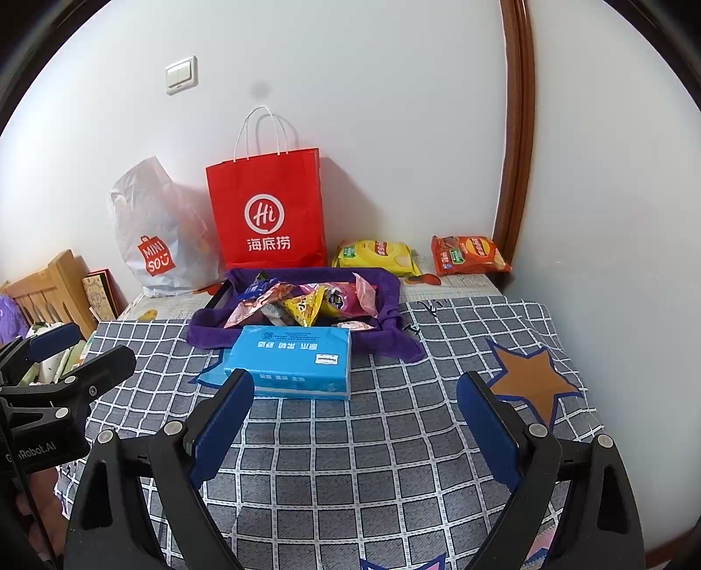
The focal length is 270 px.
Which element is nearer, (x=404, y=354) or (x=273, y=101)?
(x=404, y=354)

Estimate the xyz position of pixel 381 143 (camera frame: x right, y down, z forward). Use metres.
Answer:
(0.058, -0.346, 0.532)

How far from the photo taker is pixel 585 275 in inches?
15.03

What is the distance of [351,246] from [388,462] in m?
0.461

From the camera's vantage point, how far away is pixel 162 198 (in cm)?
41.4

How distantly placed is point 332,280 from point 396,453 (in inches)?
14.58

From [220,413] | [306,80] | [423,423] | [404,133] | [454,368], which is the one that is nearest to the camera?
[220,413]

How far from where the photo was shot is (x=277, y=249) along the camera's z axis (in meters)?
0.542

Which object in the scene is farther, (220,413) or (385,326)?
(385,326)

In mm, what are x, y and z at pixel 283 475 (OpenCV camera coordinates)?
(-75, 185, 231)

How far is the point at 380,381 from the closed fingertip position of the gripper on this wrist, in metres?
0.237

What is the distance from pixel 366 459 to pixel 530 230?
61.7 cm

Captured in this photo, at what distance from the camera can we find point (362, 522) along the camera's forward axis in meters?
0.197

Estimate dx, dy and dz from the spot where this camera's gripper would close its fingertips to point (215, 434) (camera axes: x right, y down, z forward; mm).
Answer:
(-48, 8, -57)

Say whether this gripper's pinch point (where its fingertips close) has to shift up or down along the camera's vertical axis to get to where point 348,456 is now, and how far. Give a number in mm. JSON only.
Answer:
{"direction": "down", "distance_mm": 135}

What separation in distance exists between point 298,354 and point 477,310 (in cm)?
34.2

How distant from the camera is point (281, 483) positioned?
22.3 cm

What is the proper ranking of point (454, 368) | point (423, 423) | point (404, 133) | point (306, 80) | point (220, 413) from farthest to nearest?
point (404, 133) > point (306, 80) > point (454, 368) > point (423, 423) > point (220, 413)

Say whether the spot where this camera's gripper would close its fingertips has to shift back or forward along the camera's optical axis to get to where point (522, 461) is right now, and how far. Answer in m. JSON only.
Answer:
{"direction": "back", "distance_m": 0.072}

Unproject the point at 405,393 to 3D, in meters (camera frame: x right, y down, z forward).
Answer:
(0.065, 0.123, 0.334)

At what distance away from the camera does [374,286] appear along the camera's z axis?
51.9 cm

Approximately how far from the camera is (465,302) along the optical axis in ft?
1.603

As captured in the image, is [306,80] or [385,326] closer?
[385,326]

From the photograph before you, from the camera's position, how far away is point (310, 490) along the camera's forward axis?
0.727 feet

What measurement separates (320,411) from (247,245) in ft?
1.270

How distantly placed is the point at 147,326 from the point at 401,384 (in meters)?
0.485

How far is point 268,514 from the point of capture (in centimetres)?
19.6
